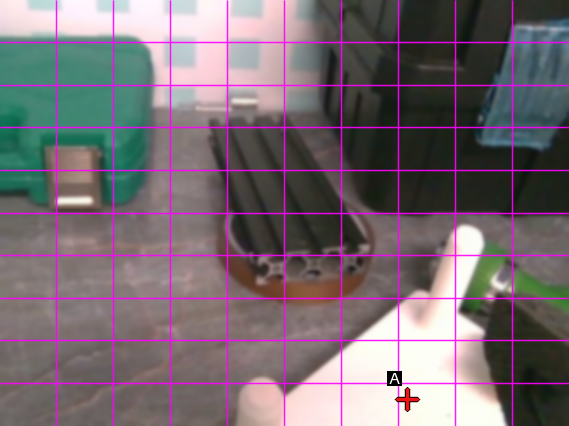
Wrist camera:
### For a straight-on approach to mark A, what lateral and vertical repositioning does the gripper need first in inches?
Right 2.7 inches; down 4.5 inches

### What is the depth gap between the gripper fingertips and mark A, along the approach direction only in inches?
3.3 inches

